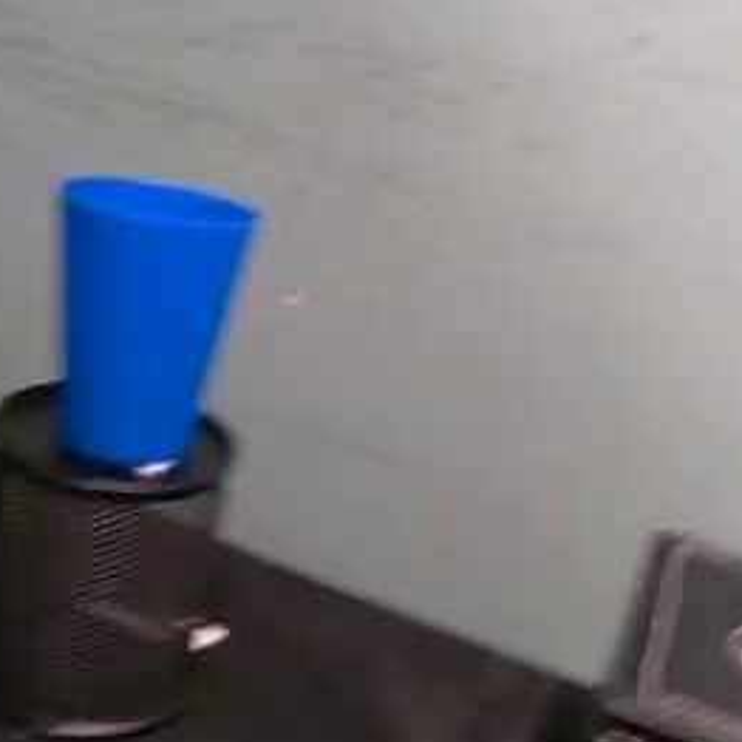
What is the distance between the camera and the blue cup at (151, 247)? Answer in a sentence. The range from the camera to the blue cup at (151, 247) is 32.2 cm.
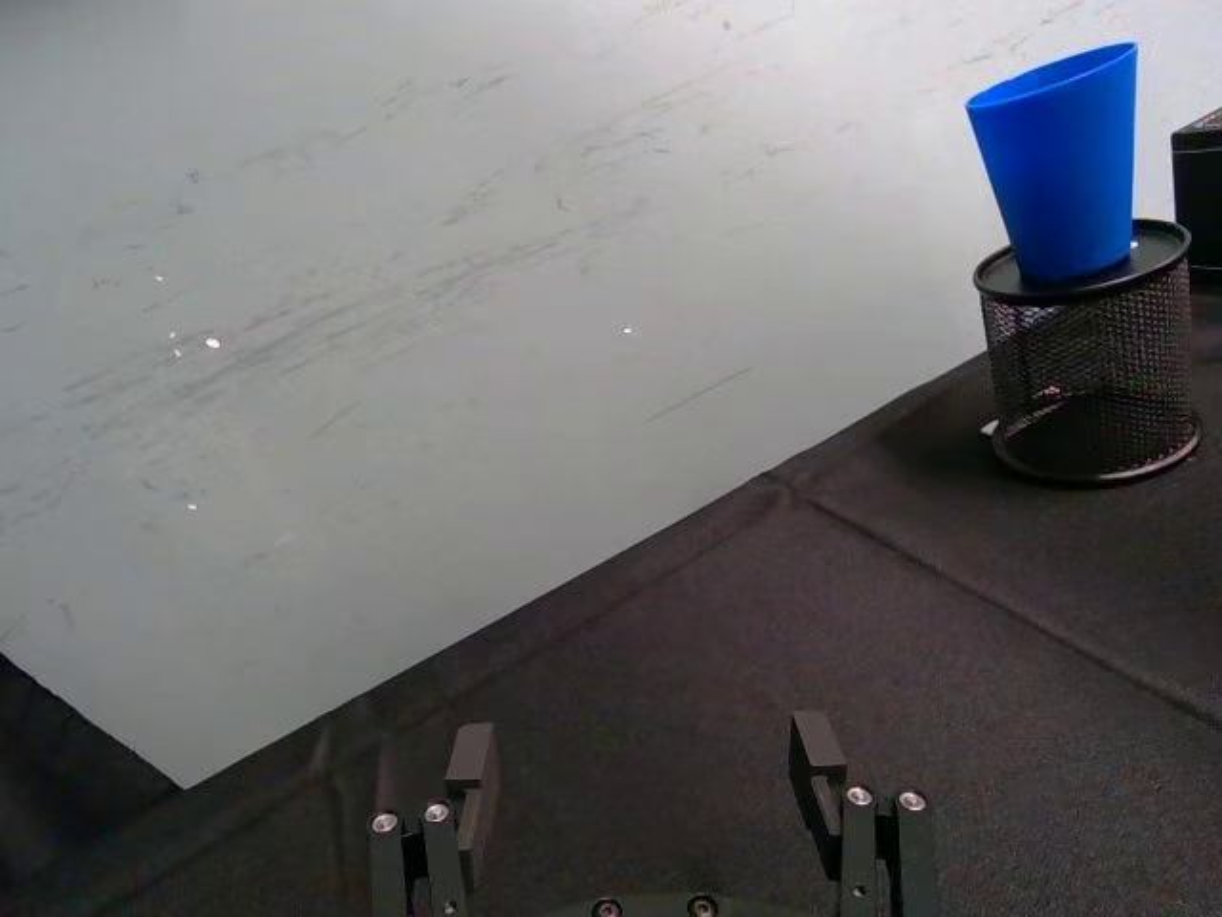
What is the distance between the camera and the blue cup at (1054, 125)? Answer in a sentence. The range from the camera to the blue cup at (1054, 125) is 29.4 cm.
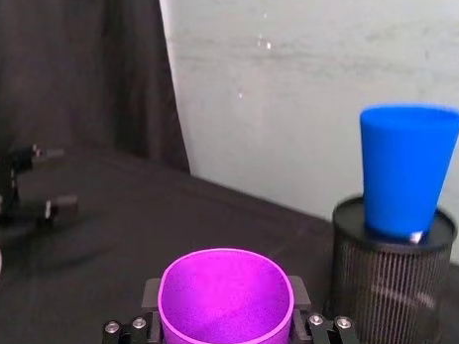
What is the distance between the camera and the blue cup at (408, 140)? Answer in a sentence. The range from the camera to the blue cup at (408, 140) is 24.1 cm.
